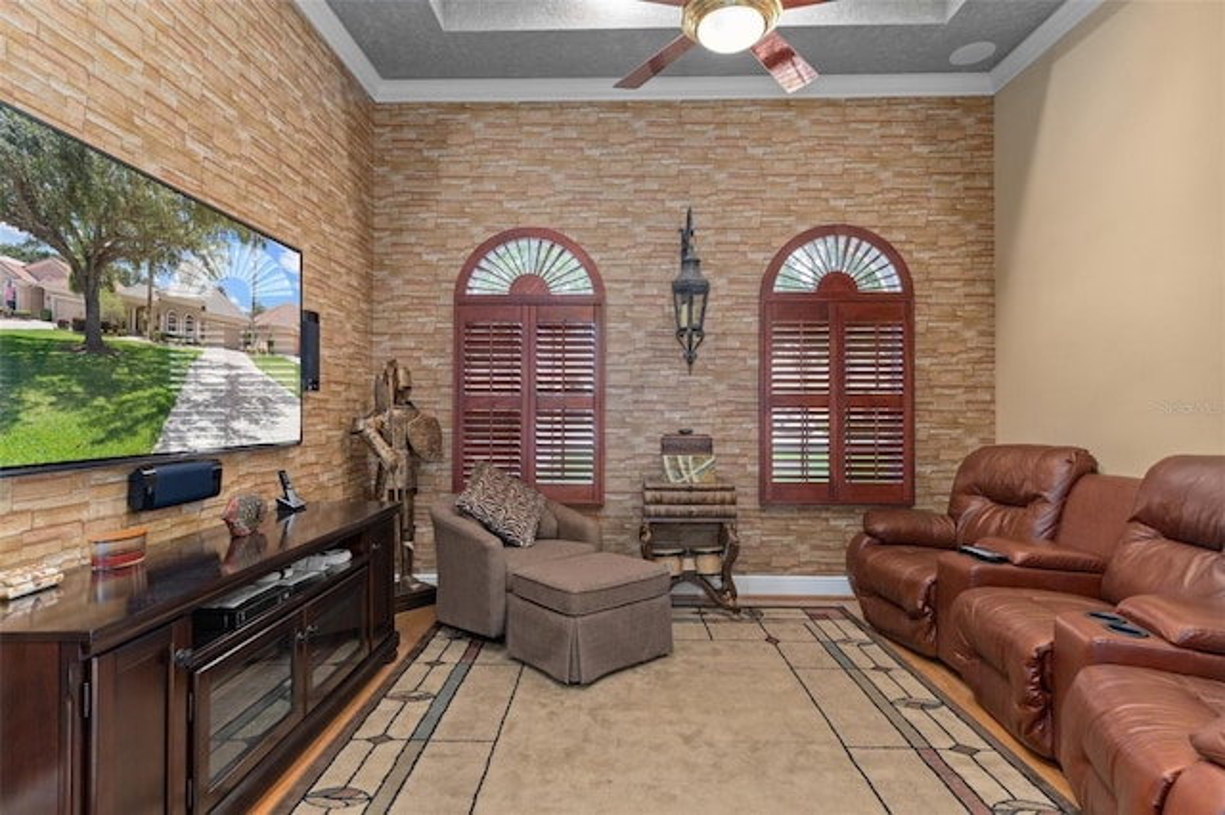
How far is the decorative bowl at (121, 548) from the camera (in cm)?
177.2
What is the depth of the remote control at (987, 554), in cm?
284.2
